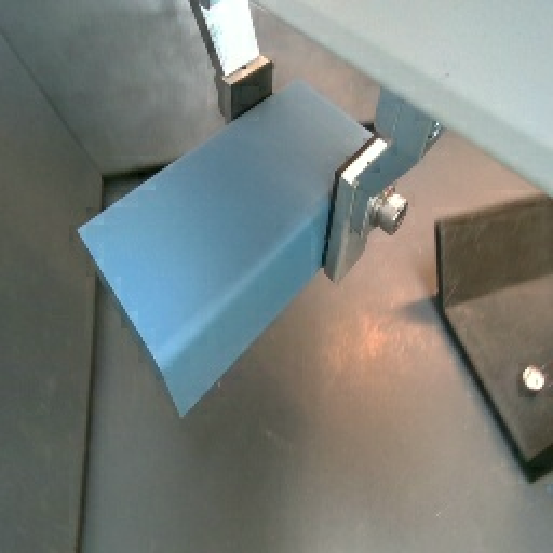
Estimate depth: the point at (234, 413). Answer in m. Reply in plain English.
Around 0.177 m.

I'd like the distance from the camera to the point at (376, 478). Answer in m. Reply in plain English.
The depth is 0.163 m.

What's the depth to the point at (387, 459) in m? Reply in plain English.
About 0.168 m.

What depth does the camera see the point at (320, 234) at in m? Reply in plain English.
About 0.130 m.

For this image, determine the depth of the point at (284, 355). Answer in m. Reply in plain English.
It's about 0.195 m away.

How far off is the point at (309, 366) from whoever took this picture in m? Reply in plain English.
The point at (309, 366) sits about 0.192 m away.

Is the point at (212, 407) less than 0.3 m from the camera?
Yes

